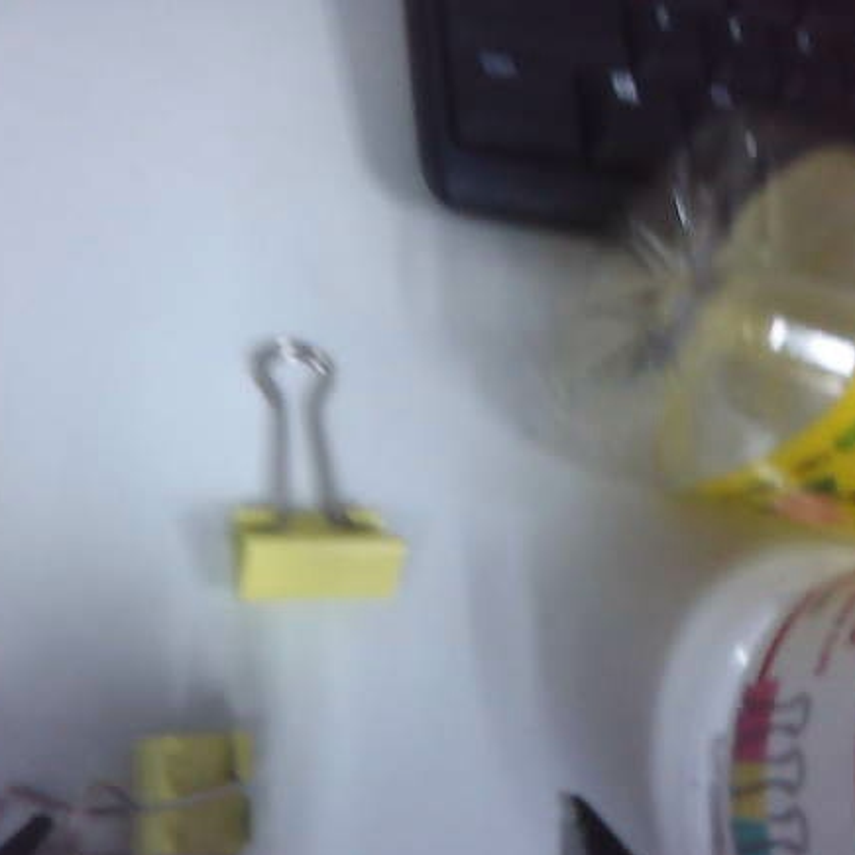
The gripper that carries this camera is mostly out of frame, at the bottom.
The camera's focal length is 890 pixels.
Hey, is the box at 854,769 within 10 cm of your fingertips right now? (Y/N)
Y
